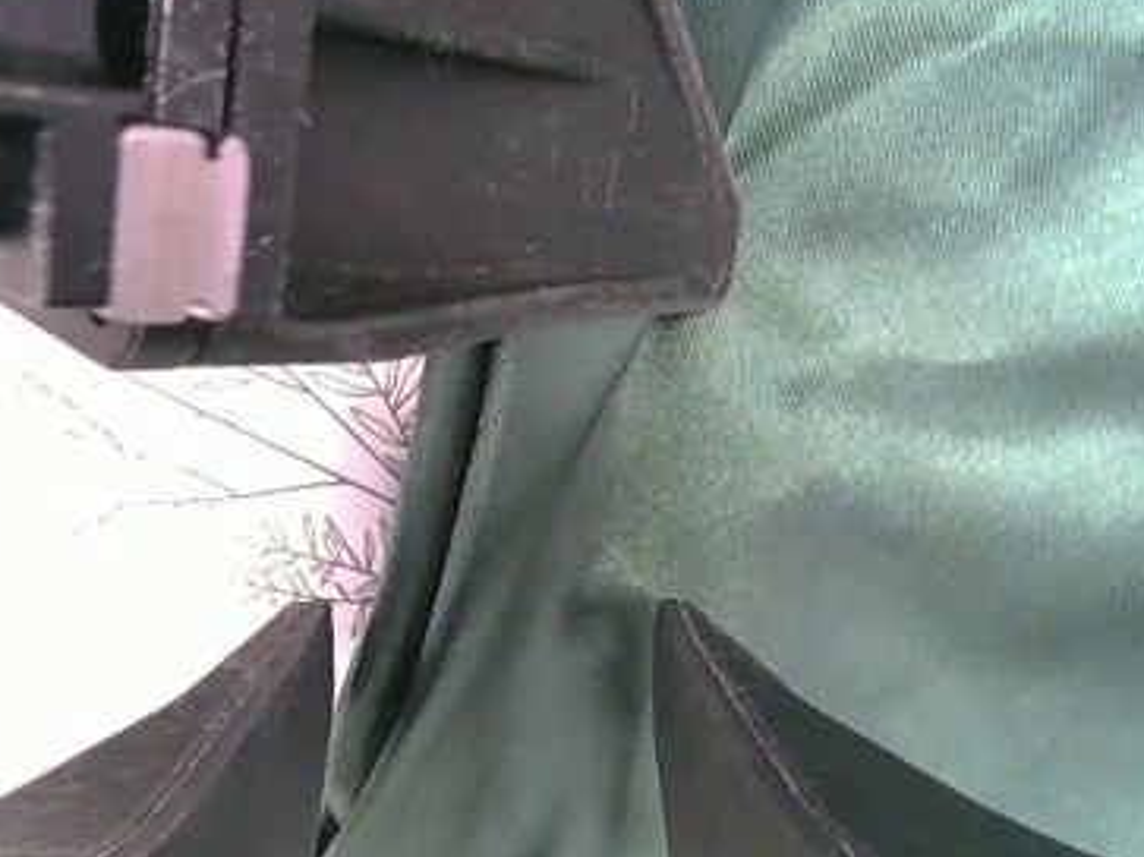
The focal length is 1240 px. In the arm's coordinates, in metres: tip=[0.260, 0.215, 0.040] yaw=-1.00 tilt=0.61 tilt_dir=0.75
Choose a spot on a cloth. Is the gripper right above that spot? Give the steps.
Cloth: at (1079, 445)
Going straight down, the gripper lands at: (514, 565)
Gap right in the image ≈ 0.074 m
Gap up in the image ≈ 0.019 m
Image right, in the arm's axes = (cos(yaw), sin(yaw)) = (cos(-1.00), sin(-1.00)) = (0.540, -0.841)
Image up, in the arm's axes = (-sin(yaw), cos(yaw)) = (0.841, 0.540)
Move = gap right * image right + gap up * image up = 0.074 * (0.540, -0.841) + 0.019 * (0.841, 0.540) = (0.056, -0.052) m
Target = tip + move = (0.260, 0.215) + (0.056, -0.052) = (0.316, 0.163) m
Length of the move = sqrt(0.056^2 + (-0.052)^2) = 0.076 m
Lined up (within 0.02 m)? 0.076 >= 0.02, so no
